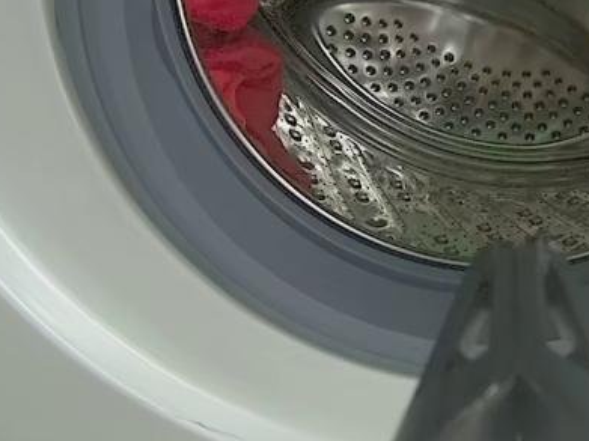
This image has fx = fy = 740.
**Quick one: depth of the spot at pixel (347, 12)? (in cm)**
70.8 cm.

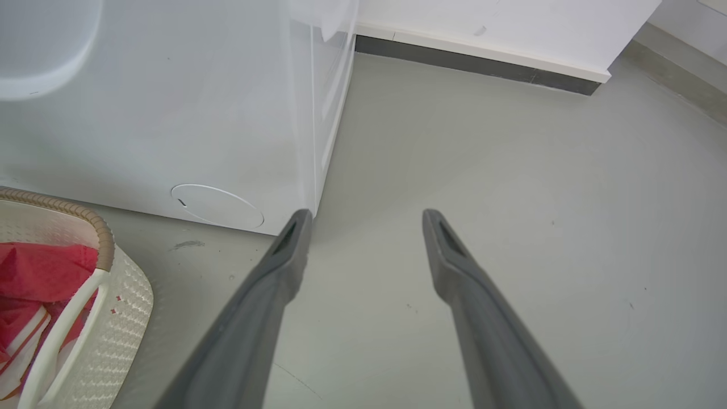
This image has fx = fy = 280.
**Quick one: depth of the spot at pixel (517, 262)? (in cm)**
46.8 cm.

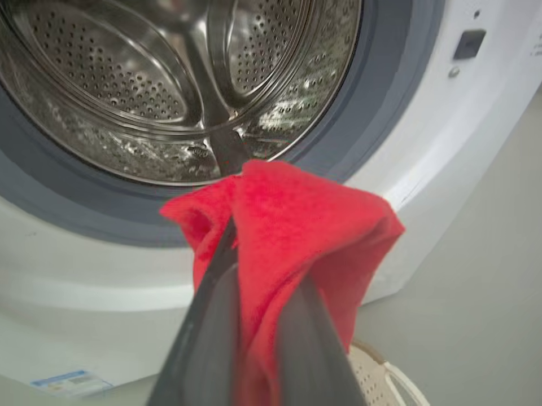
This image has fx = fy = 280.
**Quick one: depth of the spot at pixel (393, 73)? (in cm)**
22.2 cm.

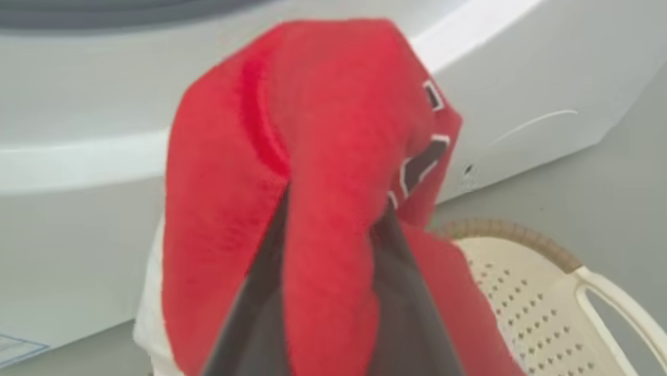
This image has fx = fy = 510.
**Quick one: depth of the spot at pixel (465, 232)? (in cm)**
33.1 cm.

